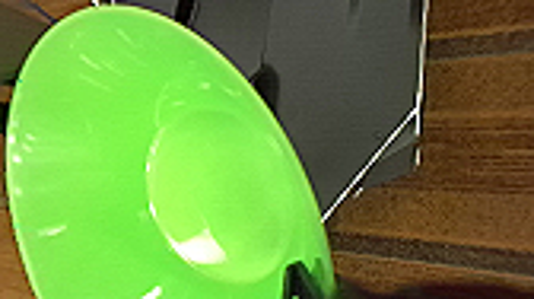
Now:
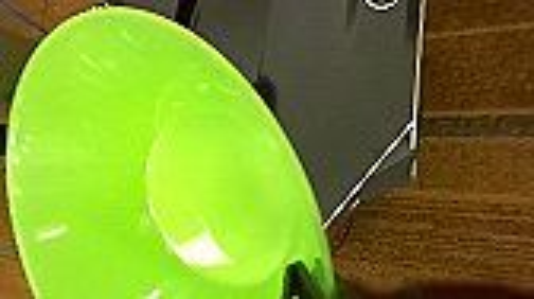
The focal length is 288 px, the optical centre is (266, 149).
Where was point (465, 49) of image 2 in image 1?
out of view
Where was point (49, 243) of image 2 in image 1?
moved
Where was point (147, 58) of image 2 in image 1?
moved
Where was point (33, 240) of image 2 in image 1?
moved
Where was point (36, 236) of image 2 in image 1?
moved
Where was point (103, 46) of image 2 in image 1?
moved
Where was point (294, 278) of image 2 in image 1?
on the gripper
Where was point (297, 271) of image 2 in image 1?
on the gripper
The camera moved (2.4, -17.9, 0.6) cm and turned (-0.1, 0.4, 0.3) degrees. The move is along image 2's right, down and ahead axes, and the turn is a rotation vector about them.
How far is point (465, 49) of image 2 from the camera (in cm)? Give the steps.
Same point in image 1: out of view, so can't triangulate
Depth by eye ≈ 62.5 cm
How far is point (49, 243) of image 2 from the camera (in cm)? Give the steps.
Same point in image 1: it moved, so can't triangulate
Depth by eye ≈ 15.6 cm
